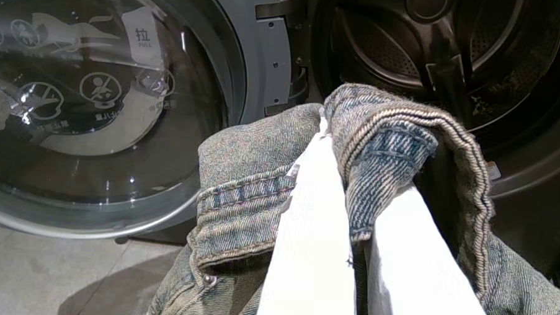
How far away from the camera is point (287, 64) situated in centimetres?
62.3

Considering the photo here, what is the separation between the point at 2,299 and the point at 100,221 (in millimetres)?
637

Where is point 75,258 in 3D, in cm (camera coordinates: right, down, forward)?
(-53.5, 26.8, 109.8)

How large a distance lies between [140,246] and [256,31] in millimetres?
753

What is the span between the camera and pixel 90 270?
41.92 inches

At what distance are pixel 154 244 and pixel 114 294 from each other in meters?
0.158

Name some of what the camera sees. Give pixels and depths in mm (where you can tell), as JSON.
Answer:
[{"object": "drum", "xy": [444, 23], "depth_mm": 1066}, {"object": "jeans", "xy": [387, 142]}]

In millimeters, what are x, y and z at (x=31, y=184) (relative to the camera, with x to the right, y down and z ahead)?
(-358, 40, 611)

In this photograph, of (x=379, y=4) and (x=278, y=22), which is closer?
(x=278, y=22)

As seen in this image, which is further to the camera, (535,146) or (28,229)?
(535,146)

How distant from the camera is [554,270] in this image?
84.7 centimetres

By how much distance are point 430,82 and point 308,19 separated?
0.632 metres

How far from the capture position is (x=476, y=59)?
104.6 centimetres

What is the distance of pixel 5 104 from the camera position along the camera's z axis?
0.568 meters

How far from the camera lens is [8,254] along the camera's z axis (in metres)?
1.131

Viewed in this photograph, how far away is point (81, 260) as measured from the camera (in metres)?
1.092

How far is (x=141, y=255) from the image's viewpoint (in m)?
1.087

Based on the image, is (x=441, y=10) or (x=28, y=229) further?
(x=441, y=10)
